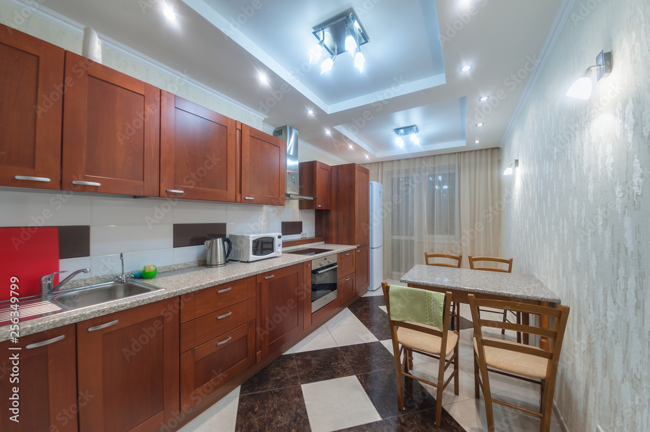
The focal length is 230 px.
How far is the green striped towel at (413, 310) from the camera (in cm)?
153.7
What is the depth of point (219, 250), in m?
2.182
